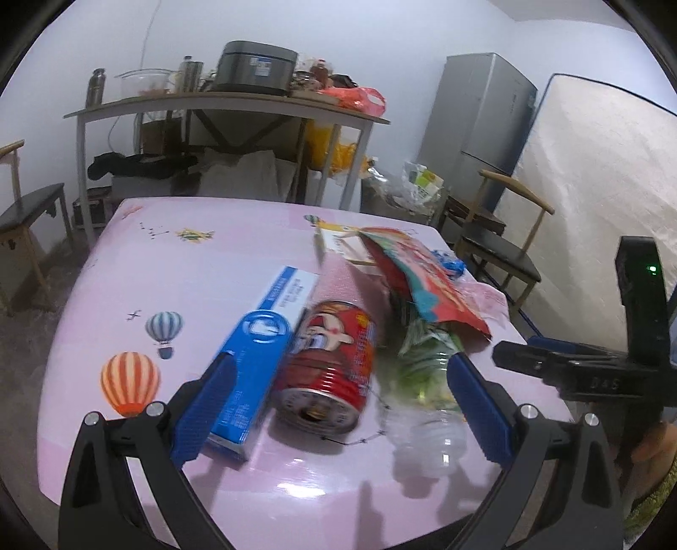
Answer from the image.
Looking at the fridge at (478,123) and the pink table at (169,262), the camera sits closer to the pink table.
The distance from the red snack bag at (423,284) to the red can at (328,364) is 11.0 cm.
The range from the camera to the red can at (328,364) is 15.6 cm.
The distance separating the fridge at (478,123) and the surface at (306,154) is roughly 122.3 cm.
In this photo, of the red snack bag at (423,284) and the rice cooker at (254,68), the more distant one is the rice cooker.
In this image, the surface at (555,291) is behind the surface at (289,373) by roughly 97.9 cm.
